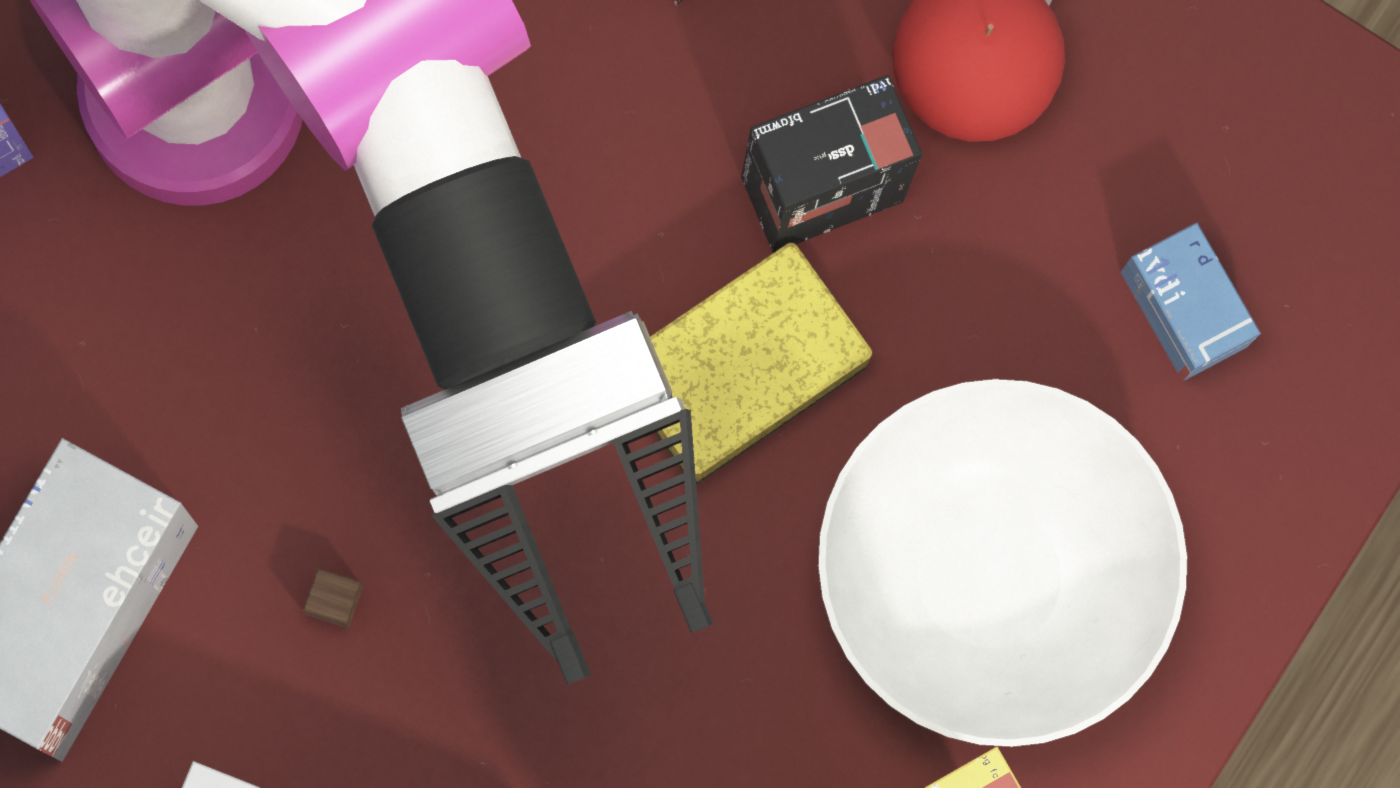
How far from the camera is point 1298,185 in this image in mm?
1657

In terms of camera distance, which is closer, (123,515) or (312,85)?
(312,85)

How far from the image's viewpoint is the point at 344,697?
5.229 ft

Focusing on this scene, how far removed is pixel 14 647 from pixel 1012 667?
1.518 ft

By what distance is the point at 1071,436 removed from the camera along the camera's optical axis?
1.597 m

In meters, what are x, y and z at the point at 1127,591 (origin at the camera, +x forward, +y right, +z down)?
(1.596, 0.201, 0.093)

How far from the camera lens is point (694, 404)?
62.74 inches

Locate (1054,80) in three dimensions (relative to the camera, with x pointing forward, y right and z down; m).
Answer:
(1.606, 0.168, -0.149)

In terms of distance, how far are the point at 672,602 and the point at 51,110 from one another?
1.260ft

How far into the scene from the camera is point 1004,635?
1.607 metres

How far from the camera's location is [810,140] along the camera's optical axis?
155.4 centimetres

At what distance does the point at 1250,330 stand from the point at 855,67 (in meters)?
0.232

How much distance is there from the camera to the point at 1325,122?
166.3 cm

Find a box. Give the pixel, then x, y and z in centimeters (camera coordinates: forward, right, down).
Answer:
(78, 590), at (152.3, -27.9, 8.8)

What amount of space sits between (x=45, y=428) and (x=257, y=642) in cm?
14.5

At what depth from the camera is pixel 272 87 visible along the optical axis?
63.42 inches

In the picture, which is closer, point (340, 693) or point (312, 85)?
point (312, 85)

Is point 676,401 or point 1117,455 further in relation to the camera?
point 1117,455
